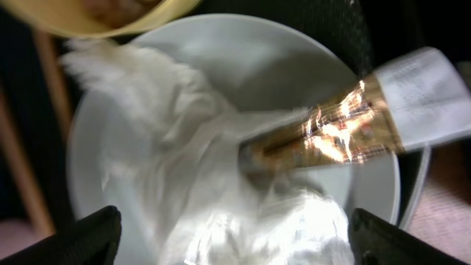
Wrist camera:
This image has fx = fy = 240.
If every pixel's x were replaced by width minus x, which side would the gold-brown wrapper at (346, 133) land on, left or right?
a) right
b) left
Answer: b)
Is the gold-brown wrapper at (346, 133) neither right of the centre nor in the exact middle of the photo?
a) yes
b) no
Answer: b)
